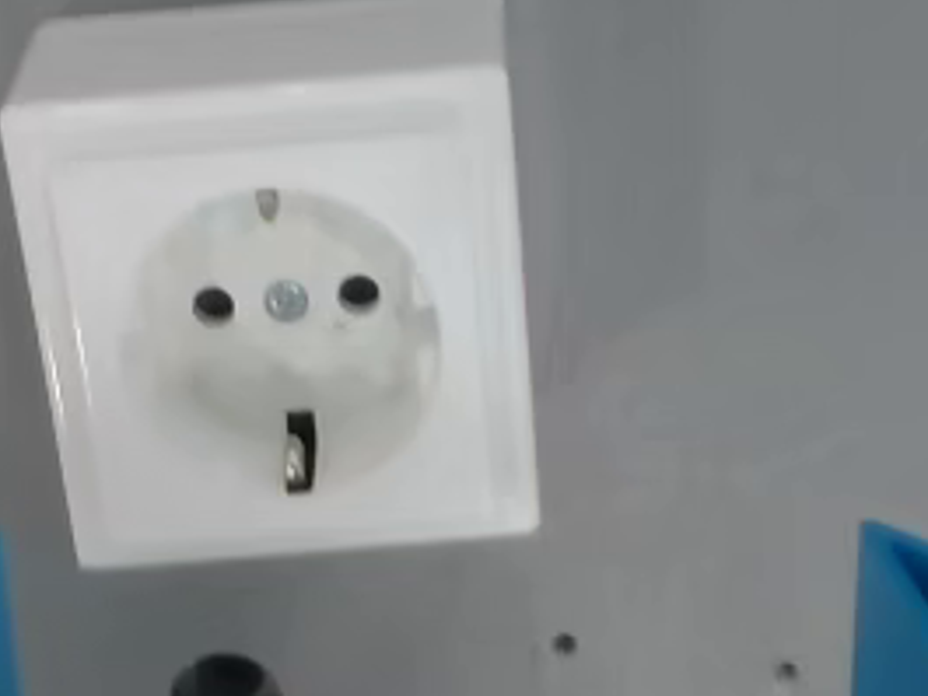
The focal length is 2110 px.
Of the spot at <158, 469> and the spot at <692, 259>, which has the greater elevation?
the spot at <158, 469>
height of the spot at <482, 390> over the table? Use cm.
4.8cm
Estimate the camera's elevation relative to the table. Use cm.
29.5cm
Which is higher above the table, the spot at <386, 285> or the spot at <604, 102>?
the spot at <386, 285>
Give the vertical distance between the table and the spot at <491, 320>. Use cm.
4.8cm
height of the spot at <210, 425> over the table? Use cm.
4.0cm
